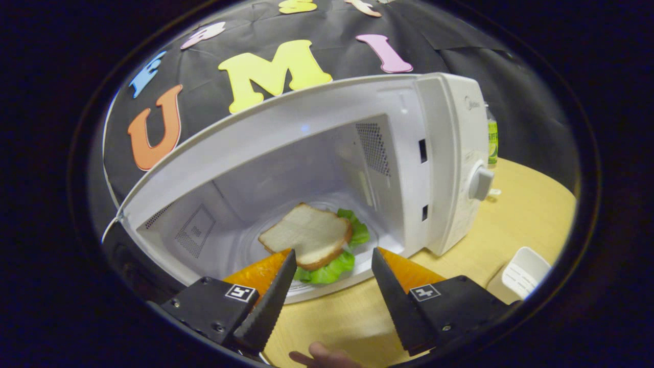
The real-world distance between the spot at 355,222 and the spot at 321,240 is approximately 5.7 centimetres.
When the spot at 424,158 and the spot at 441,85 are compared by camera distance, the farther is the spot at 424,158.
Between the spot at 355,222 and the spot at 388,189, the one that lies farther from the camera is the spot at 355,222.
